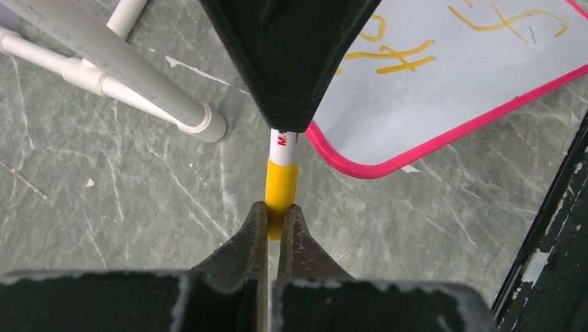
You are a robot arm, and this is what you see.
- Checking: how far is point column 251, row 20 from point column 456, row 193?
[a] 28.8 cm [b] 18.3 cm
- a
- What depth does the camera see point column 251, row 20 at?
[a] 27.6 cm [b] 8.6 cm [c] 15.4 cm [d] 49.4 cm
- b
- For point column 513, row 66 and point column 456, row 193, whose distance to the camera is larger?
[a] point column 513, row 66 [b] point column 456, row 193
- b
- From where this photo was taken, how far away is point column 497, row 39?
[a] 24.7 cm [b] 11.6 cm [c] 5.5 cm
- a
